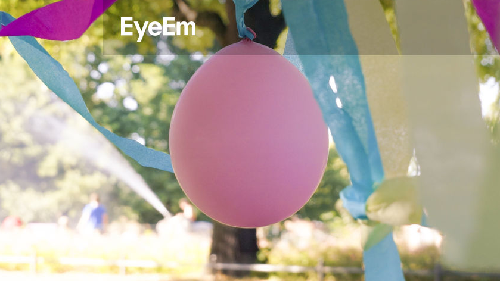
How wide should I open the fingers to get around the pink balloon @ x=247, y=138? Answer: around 0.23 m
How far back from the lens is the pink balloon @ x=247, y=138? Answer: around 1.60 m
